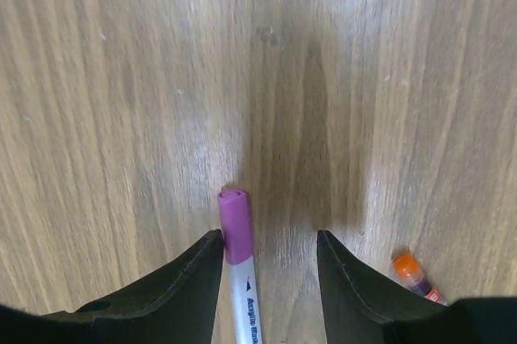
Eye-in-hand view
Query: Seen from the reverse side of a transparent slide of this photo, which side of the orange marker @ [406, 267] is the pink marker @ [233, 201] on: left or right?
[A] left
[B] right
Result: B
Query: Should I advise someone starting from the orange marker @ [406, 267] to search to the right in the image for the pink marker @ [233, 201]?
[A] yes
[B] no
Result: B
